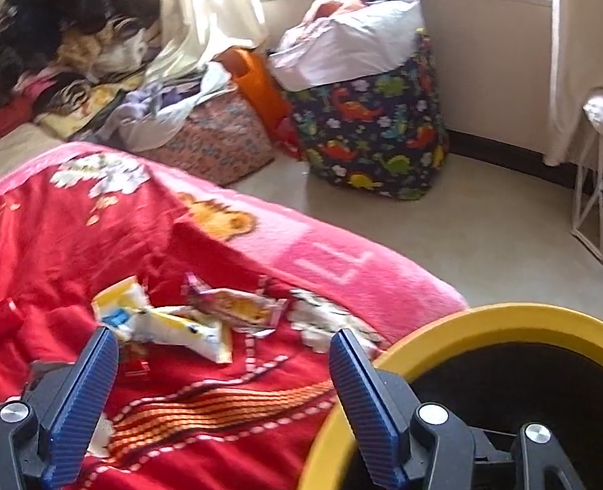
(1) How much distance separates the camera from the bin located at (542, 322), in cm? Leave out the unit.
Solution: 24
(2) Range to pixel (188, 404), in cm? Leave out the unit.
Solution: 25
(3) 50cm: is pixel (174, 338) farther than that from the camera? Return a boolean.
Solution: False
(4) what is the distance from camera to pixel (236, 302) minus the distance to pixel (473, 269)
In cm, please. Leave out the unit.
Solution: -70
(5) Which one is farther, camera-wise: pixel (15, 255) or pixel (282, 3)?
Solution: pixel (282, 3)
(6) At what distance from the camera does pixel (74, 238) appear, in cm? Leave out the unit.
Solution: 41
